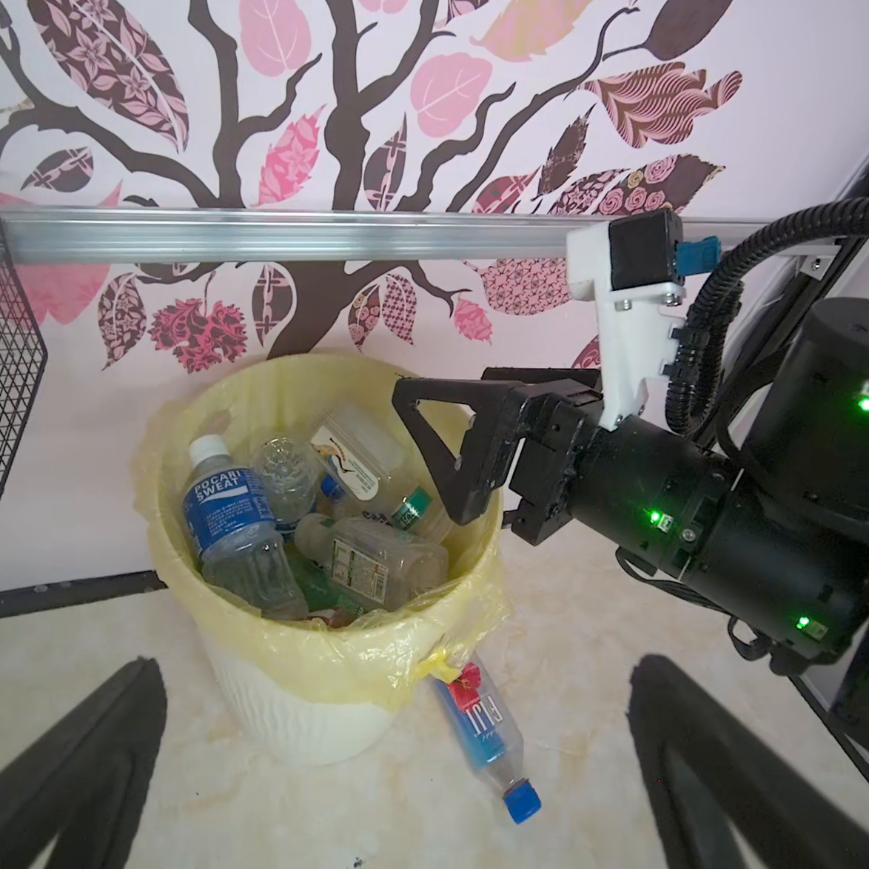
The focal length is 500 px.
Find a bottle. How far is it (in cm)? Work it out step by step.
Position in the image: (485, 727)
Edges: (466, 755), (517, 730)
Apparent size = sqrt((517 - 466)**2 + (755 - 730)**2) = 57 px
True size ~ 5.5 cm
Depth = focal length * true size / apparent size = 500 * 5.5 / 57 = 48.2 cm
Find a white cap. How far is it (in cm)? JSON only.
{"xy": [209, 447], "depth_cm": 41.5}
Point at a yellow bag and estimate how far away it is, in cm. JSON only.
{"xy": [362, 662], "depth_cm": 27.8}
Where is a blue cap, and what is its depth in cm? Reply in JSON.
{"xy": [519, 802], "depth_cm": 46.1}
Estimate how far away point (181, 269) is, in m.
0.424
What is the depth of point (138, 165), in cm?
36.3
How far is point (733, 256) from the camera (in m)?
0.193
